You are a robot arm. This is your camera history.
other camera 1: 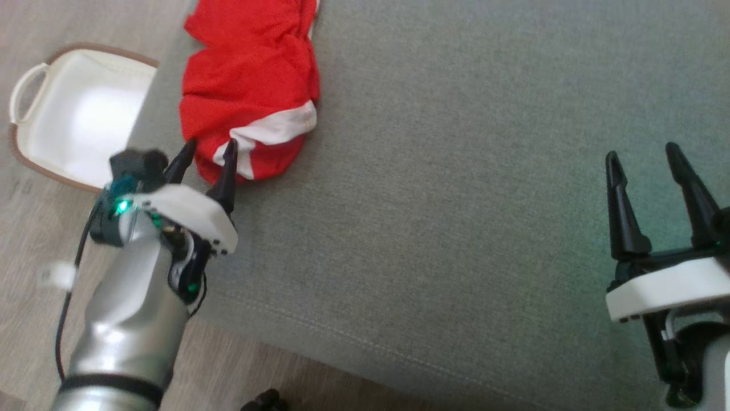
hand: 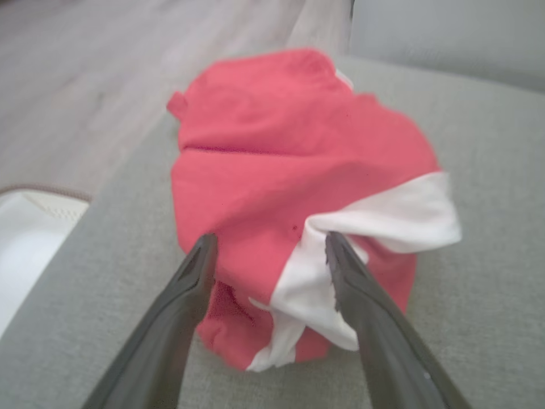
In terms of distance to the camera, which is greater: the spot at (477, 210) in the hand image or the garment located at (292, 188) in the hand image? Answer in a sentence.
The farther one is the spot at (477, 210) in the hand image.
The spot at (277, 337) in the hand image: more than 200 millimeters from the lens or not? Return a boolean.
False
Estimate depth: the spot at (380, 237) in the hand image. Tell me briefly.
Estimated at 113 millimeters.
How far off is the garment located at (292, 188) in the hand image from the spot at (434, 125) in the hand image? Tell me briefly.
They're about 194 millimeters apart.
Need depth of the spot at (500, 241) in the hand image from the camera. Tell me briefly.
About 168 millimeters.
